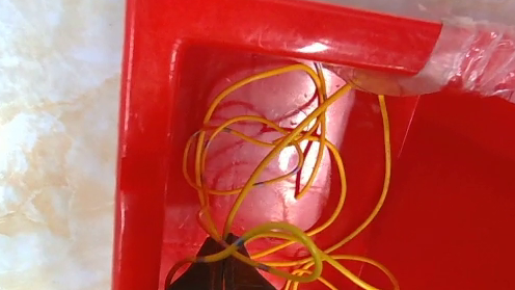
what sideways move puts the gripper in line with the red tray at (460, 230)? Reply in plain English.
I'd say 7.9 cm to the right.
